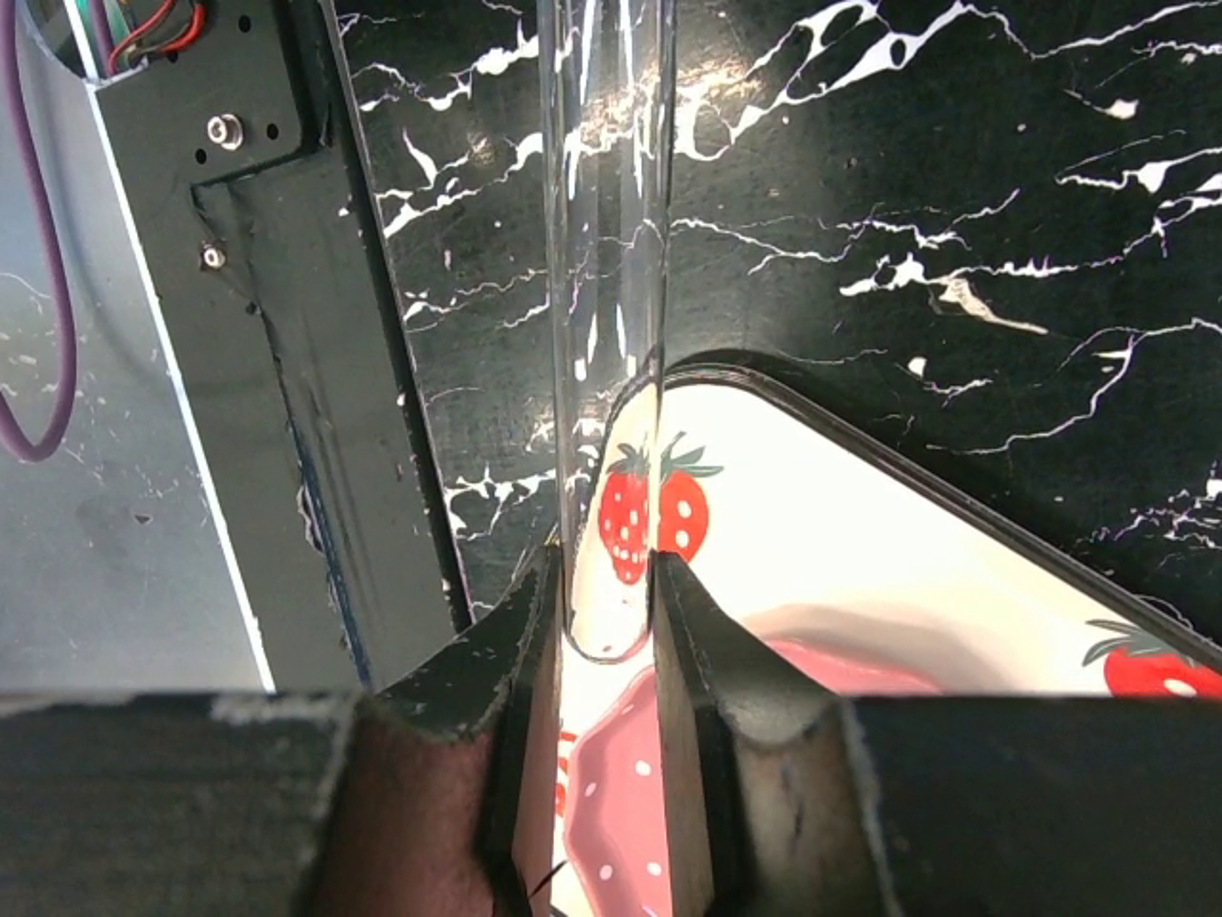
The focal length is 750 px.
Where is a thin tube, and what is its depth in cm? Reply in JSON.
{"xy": [604, 48], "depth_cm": 8.8}
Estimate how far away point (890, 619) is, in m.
0.27
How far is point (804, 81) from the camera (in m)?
0.24
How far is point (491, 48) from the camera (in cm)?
27.1
